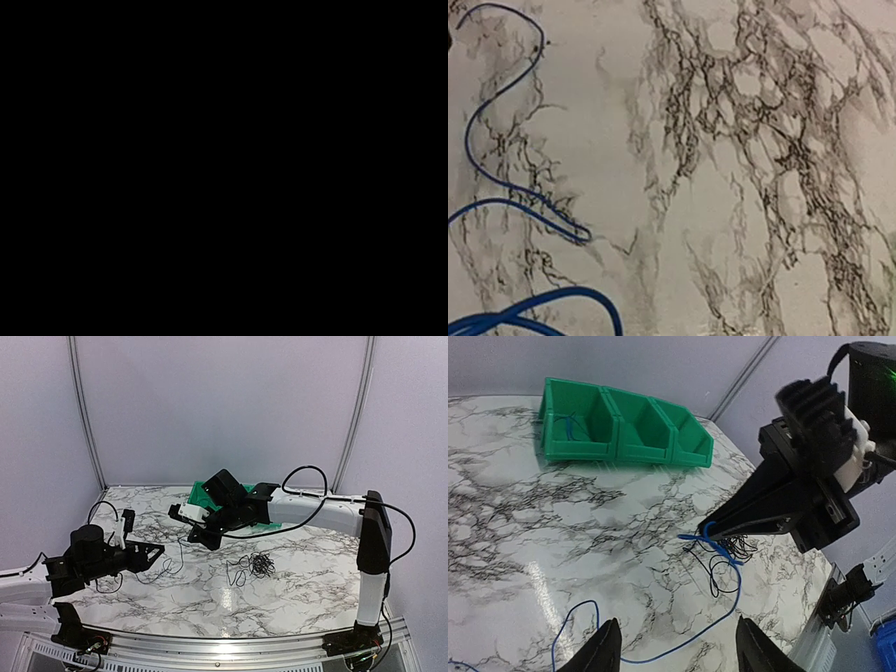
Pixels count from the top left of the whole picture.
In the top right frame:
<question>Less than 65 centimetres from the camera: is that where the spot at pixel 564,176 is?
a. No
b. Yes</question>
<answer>b</answer>
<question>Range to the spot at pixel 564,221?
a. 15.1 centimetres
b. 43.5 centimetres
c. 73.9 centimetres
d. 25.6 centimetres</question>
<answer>d</answer>
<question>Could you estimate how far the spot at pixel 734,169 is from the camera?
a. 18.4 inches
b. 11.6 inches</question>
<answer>b</answer>
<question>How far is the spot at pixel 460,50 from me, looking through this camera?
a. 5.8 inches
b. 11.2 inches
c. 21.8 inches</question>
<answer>b</answer>
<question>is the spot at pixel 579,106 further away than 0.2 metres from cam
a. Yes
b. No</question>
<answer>a</answer>
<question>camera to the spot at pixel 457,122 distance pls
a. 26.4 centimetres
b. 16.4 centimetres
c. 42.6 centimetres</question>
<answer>a</answer>
